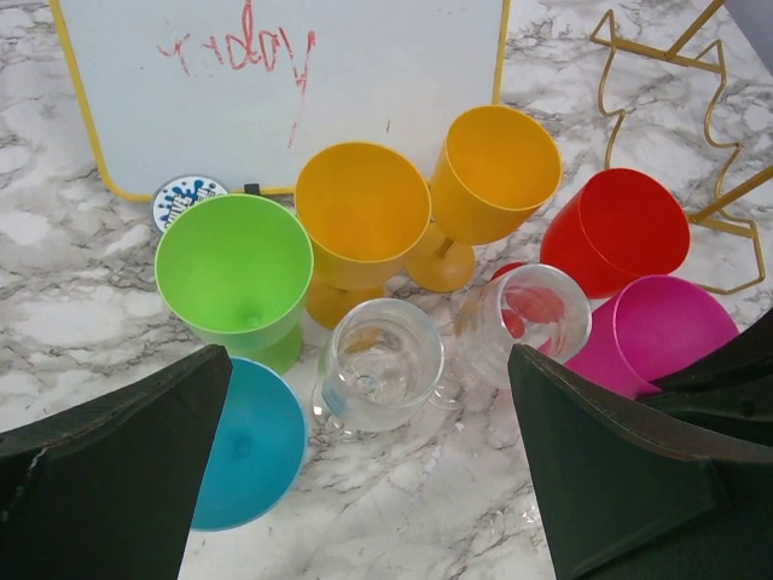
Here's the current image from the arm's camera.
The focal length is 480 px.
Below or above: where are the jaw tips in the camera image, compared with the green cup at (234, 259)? below
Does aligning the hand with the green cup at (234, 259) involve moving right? no
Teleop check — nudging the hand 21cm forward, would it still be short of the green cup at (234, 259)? no
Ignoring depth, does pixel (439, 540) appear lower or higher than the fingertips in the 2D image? lower
